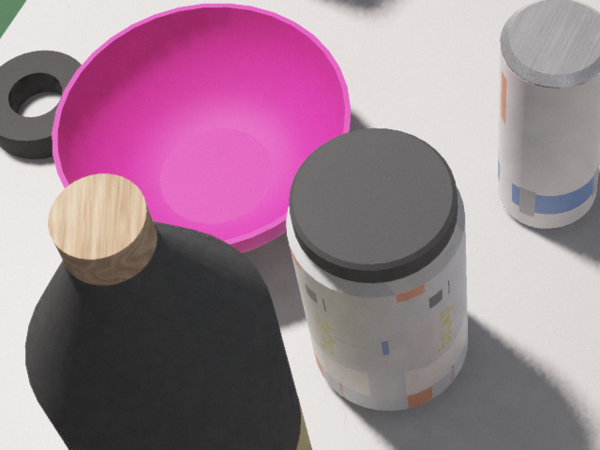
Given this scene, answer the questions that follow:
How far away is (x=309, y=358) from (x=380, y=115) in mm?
158

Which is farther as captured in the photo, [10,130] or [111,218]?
[10,130]

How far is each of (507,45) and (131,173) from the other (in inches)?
9.55

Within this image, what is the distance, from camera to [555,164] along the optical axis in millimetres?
704

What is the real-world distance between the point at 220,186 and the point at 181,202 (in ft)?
0.079

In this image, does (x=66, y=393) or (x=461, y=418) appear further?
(x=461, y=418)

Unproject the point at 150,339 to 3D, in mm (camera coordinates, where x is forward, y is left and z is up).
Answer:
(445, 47, -36)

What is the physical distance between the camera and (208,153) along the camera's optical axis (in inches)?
31.78

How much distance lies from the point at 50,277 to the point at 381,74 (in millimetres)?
224

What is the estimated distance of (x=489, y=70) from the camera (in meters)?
0.821

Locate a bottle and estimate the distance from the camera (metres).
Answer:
(156, 335), 0.445 metres

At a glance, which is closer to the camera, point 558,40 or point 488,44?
point 558,40

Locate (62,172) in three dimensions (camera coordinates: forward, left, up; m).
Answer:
(0.746, 0.125, 0.028)

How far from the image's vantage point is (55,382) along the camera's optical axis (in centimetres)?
46.7

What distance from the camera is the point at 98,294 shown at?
0.433 meters

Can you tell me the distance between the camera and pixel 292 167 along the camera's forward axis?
79.3 cm

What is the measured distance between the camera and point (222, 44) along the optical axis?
809mm

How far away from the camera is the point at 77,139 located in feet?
2.555
